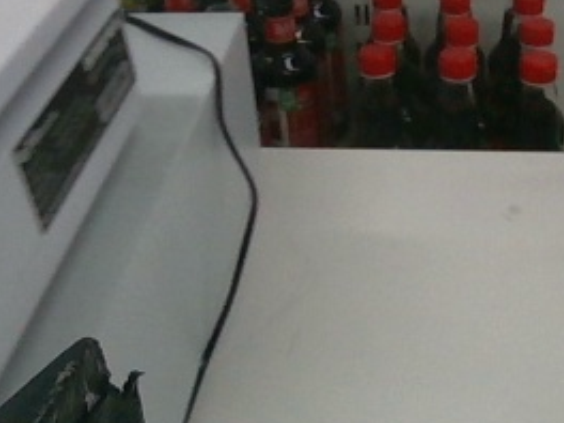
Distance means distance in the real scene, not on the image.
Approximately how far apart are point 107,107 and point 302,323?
168 mm

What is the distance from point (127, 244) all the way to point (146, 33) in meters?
0.182

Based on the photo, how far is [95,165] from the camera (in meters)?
0.343

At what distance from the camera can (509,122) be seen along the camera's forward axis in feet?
2.512

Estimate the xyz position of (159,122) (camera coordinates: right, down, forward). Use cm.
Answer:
(-5.7, -4.2, 41.0)

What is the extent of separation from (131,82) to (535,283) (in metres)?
0.241

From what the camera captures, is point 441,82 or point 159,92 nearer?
point 159,92

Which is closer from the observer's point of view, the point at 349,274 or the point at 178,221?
the point at 178,221

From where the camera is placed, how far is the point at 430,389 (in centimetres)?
41.4

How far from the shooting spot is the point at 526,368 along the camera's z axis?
41.8 cm

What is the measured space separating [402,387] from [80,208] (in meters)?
0.182

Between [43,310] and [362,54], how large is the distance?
0.529 m

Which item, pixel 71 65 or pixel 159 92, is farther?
pixel 159 92

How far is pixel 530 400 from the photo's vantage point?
1.317 feet

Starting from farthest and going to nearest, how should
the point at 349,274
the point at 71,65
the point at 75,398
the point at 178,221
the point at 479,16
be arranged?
the point at 479,16 → the point at 349,274 → the point at 178,221 → the point at 71,65 → the point at 75,398

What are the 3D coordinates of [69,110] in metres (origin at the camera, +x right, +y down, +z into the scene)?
(-0.076, -0.037, 0.320)

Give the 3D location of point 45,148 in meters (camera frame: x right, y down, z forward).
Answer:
(-0.079, -0.022, 0.300)

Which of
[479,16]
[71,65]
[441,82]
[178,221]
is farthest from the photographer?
[479,16]

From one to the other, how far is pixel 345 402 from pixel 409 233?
0.437 ft

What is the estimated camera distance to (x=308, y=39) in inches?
36.50

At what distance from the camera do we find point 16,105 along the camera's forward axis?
288mm

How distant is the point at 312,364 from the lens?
43.7cm

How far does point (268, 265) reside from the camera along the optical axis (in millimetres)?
500
